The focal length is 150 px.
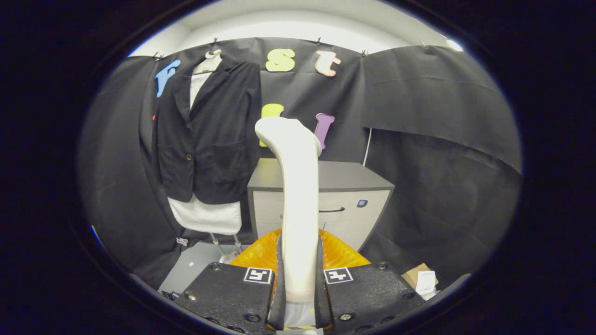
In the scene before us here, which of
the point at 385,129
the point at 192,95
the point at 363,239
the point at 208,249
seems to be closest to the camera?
the point at 192,95

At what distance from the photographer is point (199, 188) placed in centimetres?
44.3

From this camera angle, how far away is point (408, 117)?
641mm

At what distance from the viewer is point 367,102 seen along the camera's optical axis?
94.5cm

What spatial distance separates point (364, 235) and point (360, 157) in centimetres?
72.4

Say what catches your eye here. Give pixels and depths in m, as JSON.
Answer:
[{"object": "black jacket", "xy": [204, 135], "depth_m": 0.415}, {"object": "garment steamer", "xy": [298, 195], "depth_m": 0.123}, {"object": "white dress form", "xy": [207, 216], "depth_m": 0.478}, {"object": "grey cabinet", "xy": [354, 195], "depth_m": 0.489}]

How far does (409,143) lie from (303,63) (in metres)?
0.952

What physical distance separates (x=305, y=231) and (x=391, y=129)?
3.096ft

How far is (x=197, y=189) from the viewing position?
0.441m

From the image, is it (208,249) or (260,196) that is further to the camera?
(208,249)

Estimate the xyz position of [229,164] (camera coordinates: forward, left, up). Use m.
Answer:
(0.464, 0.246, 0.019)

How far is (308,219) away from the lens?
11.4 cm

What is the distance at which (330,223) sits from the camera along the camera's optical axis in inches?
20.77

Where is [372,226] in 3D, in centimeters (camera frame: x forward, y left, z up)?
(59.3, -32.7, -30.3)

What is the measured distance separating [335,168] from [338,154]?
1.334ft

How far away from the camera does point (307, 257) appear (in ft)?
0.304

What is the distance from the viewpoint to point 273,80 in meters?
0.843

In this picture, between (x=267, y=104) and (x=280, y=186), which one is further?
(x=267, y=104)
